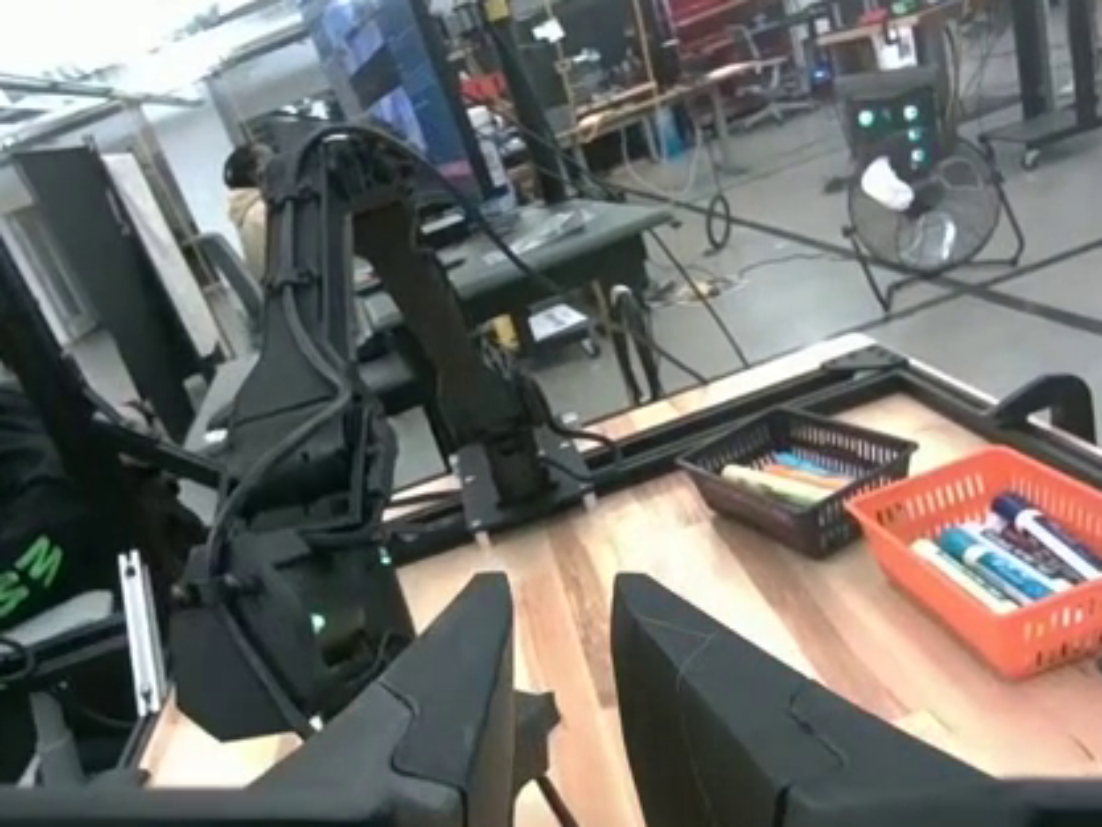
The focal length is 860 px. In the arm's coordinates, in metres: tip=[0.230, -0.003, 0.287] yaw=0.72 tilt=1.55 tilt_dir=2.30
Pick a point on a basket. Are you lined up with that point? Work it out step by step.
Basket: pixel (1031, 638)
Spot straight below the gripper: below the picture
Error right in the picture ≈ 0.206 m
Error up in the picture ≈ 0.276 m
Picture right, in the arm's axes = (cos(yaw), sin(yaw)) = (cos(0.72), sin(0.72)) = (0.752, 0.659)
Picture up, in the arm's axes = (-sin(yaw), cos(yaw)) = (-0.659, 0.752)
Move = error right · picture right + error up · picture up = 0.206 · (0.752, 0.659) + 0.276 · (-0.659, 0.752) = (-0.027, 0.343) m
New position = tip + move = (0.230, -0.003) + (-0.027, 0.343) = (0.203, 0.340) m
Length of the move = √((-0.027)² + 0.343²) = 0.344 m
Lined up (within 0.02 m)? 0.344 ≥ 0.02, so no
